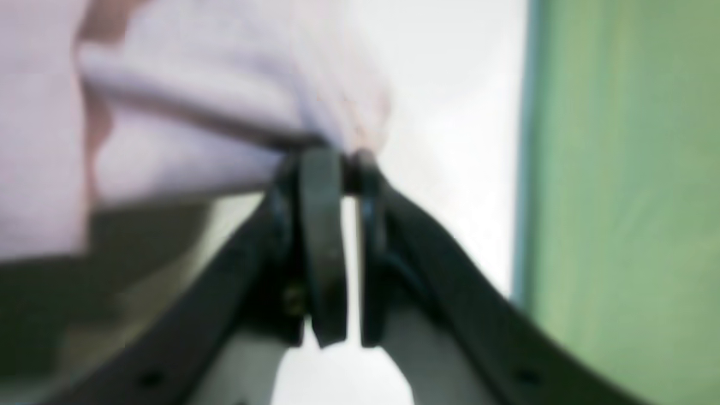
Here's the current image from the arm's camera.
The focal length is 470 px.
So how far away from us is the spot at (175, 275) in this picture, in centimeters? 15.3 cm.
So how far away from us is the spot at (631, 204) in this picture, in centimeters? 21.8 cm.
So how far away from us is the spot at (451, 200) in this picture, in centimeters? 19.6 cm.
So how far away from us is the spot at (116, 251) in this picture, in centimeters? 14.9 cm.
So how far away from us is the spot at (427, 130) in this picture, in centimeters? 19.5 cm.
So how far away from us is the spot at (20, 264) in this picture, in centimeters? 14.1 cm.
